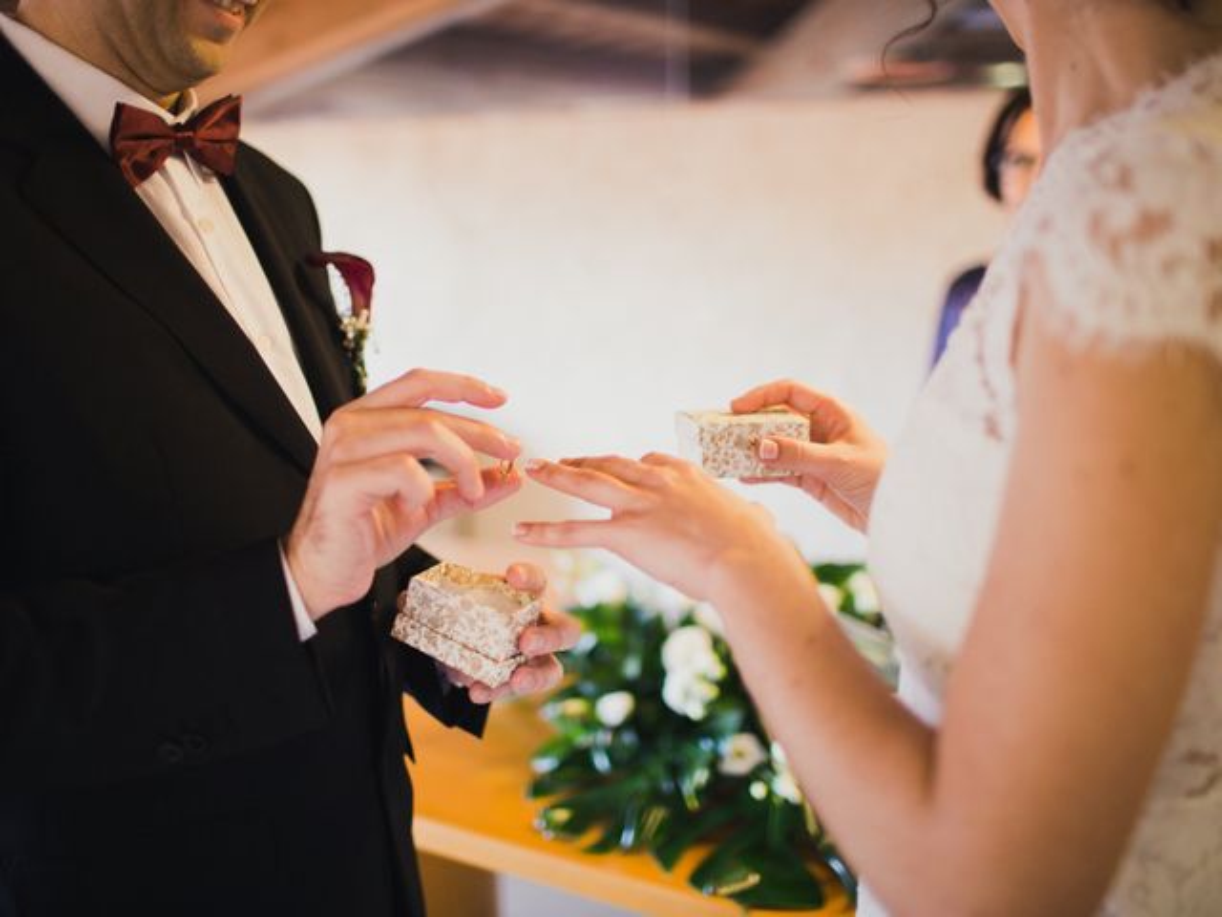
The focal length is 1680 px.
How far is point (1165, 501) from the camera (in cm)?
80.0
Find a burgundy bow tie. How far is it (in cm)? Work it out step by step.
Location: (167, 140)
Opposite edges: (111, 146), (237, 130)
Apparent size = sqrt((237 - 111)**2 + (146 - 130)**2) = 127 px
Physical size ~ 8.4 cm
Depth = focal length * physical size / apparent size = 1680 * 8.4 / 127 = 111.1 cm
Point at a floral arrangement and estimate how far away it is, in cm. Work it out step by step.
Location: (686, 744)
Opposite edges: (575, 583), (800, 908)
Apparent size = sqrt((800 - 575)**2 + (908 - 583)**2) = 395 px
Physical size ~ 38.8 cm
Depth = focal length * physical size / apparent size = 1680 * 38.8 / 395 = 165.0 cm
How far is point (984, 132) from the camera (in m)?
2.02
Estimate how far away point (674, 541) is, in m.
0.93
